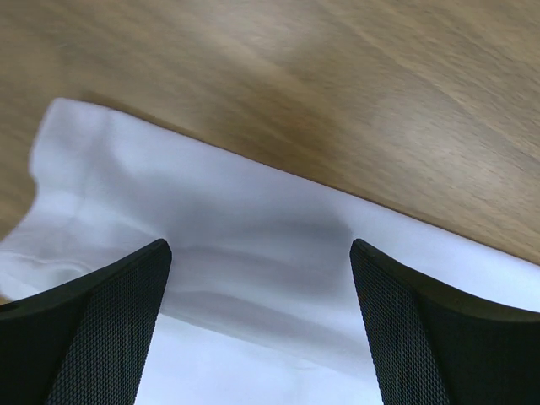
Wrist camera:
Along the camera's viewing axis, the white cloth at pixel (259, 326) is 18 cm out.
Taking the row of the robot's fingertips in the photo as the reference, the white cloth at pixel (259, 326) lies below it.
